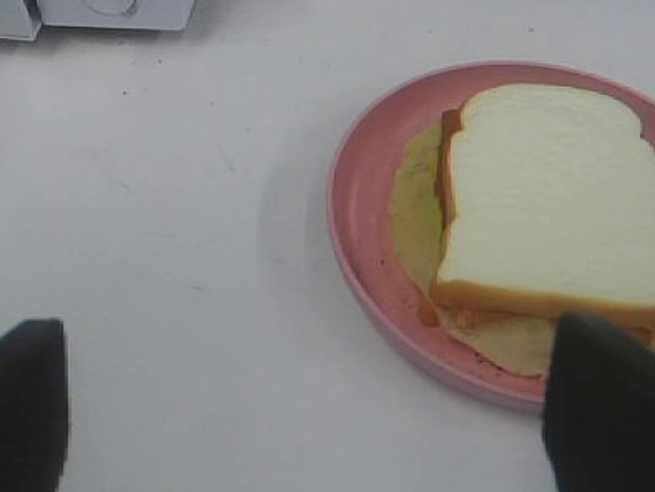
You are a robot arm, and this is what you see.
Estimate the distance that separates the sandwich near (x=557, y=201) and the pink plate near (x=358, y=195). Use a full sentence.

Going straight from the sandwich near (x=557, y=201) to the pink plate near (x=358, y=195) covers 0.104 m.

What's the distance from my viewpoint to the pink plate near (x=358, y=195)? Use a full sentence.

Looking through the camera, the pink plate near (x=358, y=195) is about 0.445 m away.

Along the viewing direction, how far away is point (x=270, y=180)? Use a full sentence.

Point (x=270, y=180) has a depth from the camera of 0.466 m.

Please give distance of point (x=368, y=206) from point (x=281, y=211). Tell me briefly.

Straight-line distance, point (x=368, y=206) to point (x=281, y=211): 0.048 m.

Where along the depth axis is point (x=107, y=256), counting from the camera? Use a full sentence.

In this image, the depth of point (x=107, y=256) is roughly 0.435 m.

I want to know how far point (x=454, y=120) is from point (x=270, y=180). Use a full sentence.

A string stretched from point (x=454, y=120) to point (x=270, y=180) would measure 0.108 m.

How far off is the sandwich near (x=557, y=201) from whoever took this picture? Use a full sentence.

The photo places the sandwich near (x=557, y=201) at a depth of 0.399 m.

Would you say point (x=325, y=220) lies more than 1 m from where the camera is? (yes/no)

No.

